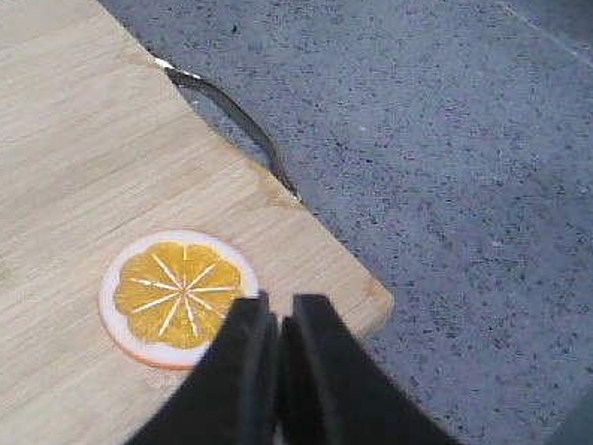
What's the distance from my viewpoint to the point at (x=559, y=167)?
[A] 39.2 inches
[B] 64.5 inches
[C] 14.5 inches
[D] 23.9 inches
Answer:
[C]
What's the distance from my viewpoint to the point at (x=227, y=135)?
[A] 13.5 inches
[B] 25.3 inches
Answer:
[A]
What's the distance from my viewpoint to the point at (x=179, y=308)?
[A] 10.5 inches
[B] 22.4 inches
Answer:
[A]
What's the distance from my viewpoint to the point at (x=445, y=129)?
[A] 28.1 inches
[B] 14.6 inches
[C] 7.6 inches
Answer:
[B]
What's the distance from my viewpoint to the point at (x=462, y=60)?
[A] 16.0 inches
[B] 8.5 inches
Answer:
[A]
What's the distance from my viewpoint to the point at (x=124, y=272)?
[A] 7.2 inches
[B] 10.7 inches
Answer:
[B]
